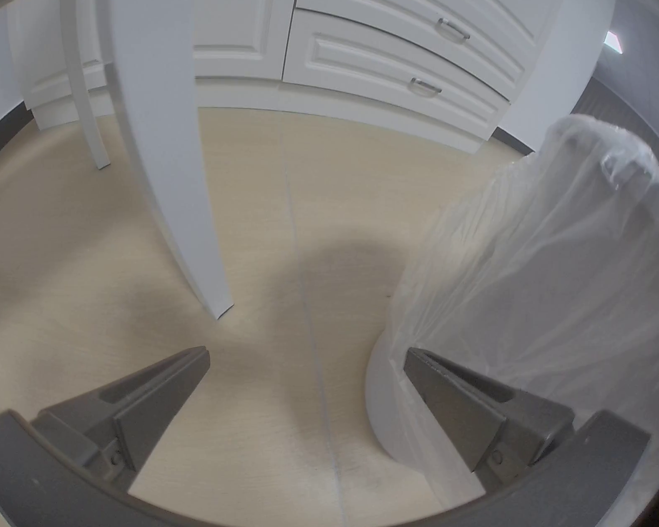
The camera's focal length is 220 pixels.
Operator: Of the surface at [202, 246] and the surface at [230, 193], which has the smaller depth?
Robot: surface at [202, 246]
Operator: How far off is the surface at [277, 296] from whoever took this picture, in mm?
Robot: 233
Operator: camera to the surface at [315, 225] longer than camera to the surface at [355, 168]?
Robot: no
